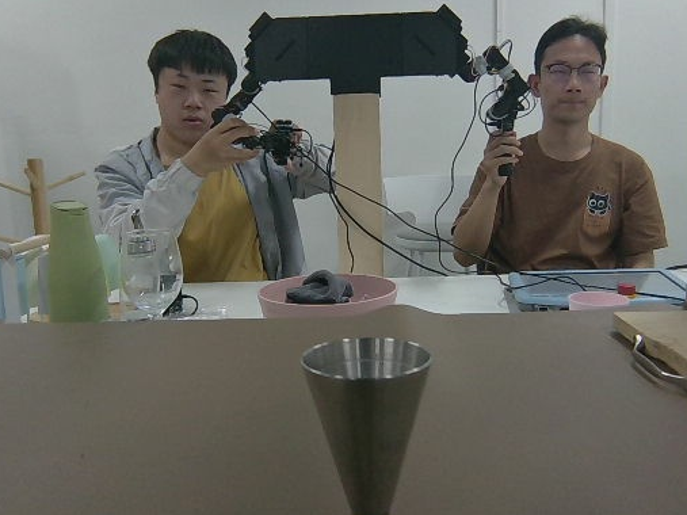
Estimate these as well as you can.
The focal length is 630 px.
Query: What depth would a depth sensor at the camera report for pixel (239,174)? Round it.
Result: 145 cm.
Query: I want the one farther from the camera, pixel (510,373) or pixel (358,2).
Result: Pixel (358,2).
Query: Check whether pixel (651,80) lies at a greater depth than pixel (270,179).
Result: Yes.
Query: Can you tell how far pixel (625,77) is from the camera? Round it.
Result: 248 cm.
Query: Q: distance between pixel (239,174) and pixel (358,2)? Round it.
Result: 134 cm.
